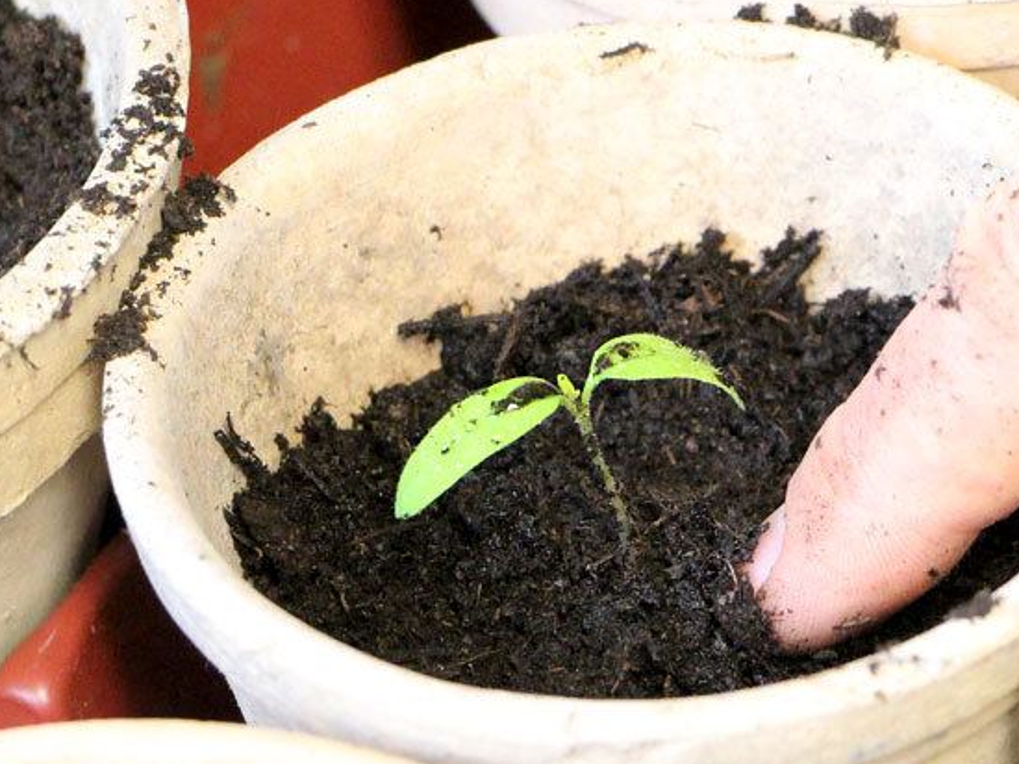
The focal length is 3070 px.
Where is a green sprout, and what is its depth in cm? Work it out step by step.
Pixel: (532, 410)
Endpoints: (395, 488), (703, 355)
Span in pixels = √((703 - 395)² + (488 - 355)²) = 335 px
Physical span ≈ 3.0 cm
Depth = focal length · physical span / span in pixels = 3070 · 3.0 / 335 = 27.5 cm
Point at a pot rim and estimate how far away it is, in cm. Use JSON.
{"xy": [640, 720], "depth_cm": 24.7}
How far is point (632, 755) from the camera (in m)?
0.248
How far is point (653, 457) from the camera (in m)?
0.309
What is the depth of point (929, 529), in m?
0.279
